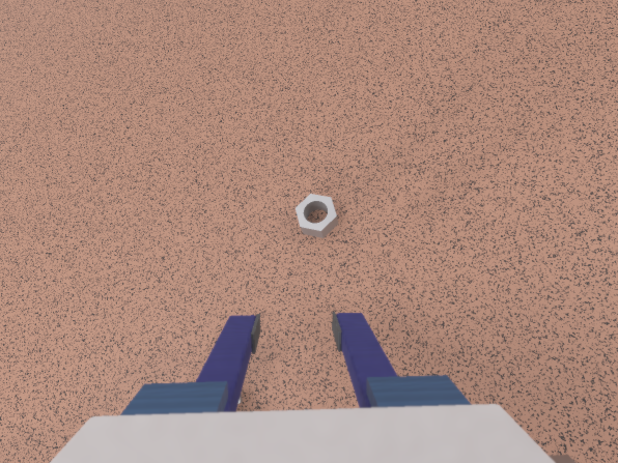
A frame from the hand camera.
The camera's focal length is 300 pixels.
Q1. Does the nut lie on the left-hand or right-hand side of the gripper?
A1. Right.

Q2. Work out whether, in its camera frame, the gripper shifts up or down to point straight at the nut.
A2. Up.

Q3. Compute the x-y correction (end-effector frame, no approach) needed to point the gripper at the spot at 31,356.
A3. 19.8 cm to the left and 5.9 cm down.

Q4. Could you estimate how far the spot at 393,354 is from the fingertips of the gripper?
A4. 7.0 cm.

